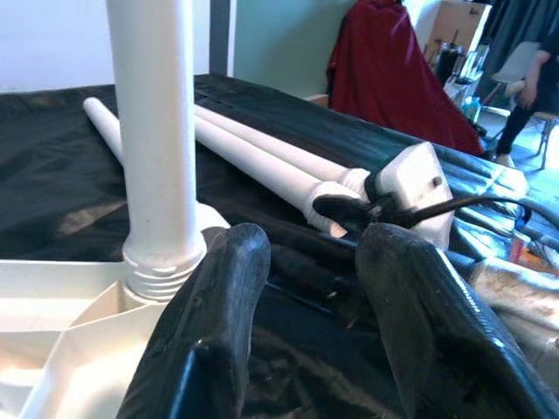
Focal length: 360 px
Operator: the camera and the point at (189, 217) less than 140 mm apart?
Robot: no
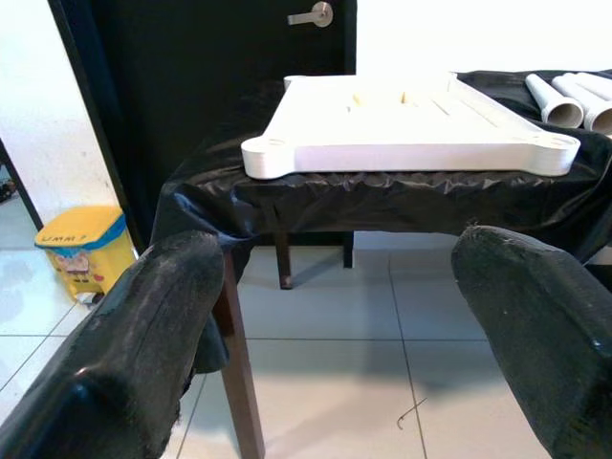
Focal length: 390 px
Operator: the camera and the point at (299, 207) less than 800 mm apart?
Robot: yes
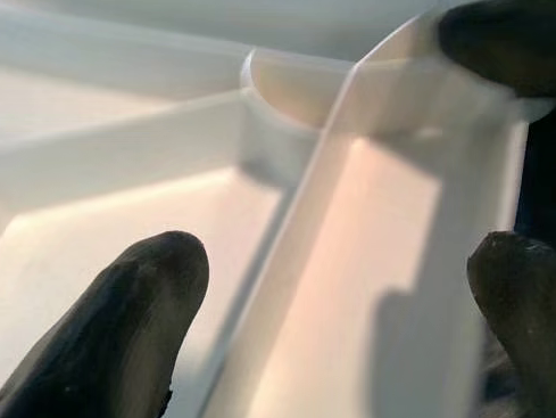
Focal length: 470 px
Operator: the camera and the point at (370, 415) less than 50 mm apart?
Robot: no
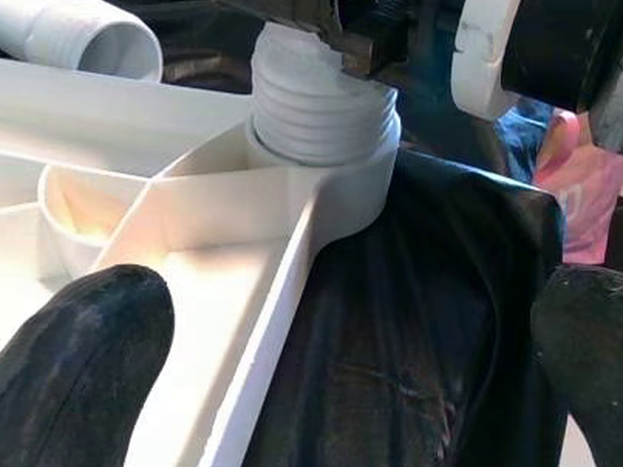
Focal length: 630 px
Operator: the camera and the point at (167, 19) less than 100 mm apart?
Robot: no
